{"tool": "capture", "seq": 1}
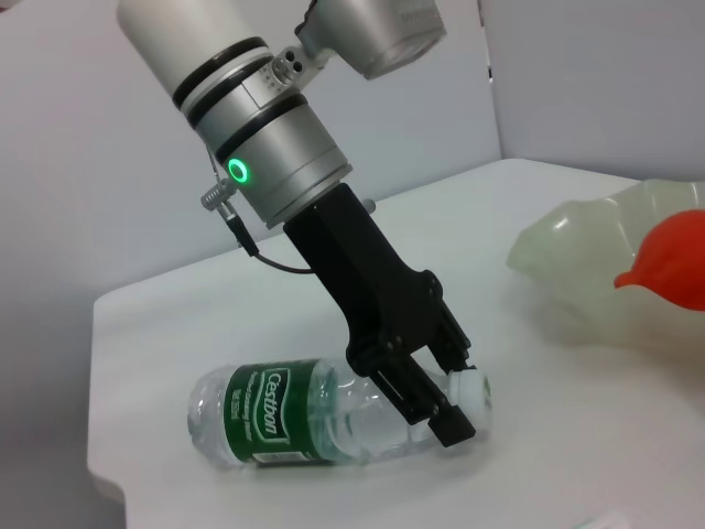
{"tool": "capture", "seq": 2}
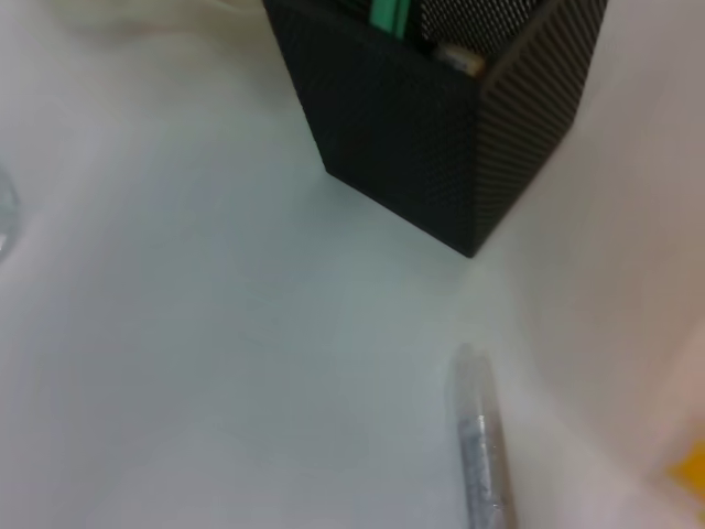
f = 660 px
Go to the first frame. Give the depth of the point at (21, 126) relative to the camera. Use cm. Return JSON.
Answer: {"estimate_cm": 73.7}
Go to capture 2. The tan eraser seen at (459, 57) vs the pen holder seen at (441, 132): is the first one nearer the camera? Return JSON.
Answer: {"estimate": false}
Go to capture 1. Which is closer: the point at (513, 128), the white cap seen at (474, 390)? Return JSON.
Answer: {"estimate": "white cap seen at (474, 390)"}
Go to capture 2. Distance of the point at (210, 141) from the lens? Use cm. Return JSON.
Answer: {"estimate_cm": 29.1}
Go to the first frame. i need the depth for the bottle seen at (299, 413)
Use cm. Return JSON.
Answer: {"estimate_cm": 37.3}
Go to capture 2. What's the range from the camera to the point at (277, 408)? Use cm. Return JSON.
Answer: {"estimate_cm": 24.2}
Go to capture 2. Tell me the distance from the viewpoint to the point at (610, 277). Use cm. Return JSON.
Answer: {"estimate_cm": 24.2}
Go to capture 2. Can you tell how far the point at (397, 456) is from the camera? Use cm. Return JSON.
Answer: {"estimate_cm": 22.9}
